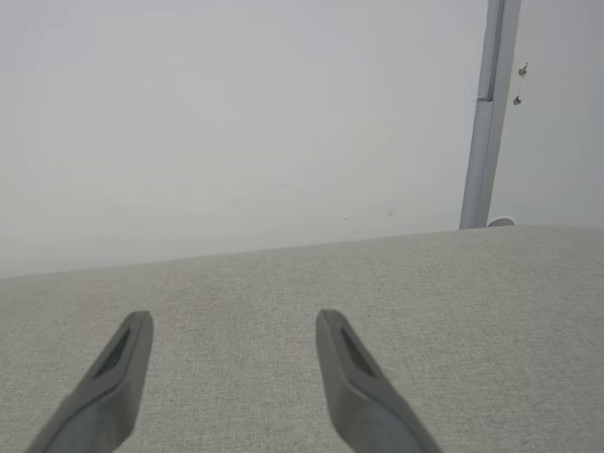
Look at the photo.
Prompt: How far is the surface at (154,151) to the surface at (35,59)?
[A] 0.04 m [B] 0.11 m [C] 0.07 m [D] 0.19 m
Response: [D] 0.19 m

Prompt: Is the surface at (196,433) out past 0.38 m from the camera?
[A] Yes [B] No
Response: [B] No

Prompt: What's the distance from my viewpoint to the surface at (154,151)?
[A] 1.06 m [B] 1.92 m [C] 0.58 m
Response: [C] 0.58 m

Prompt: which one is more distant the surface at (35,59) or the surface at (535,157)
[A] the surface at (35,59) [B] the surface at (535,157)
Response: [B] the surface at (535,157)

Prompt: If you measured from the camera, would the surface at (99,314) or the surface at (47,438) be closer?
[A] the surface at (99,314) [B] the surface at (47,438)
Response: [B] the surface at (47,438)

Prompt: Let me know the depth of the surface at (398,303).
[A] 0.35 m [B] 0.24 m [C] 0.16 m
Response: [A] 0.35 m

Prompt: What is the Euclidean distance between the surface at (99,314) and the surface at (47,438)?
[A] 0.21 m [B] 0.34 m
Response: [B] 0.34 m

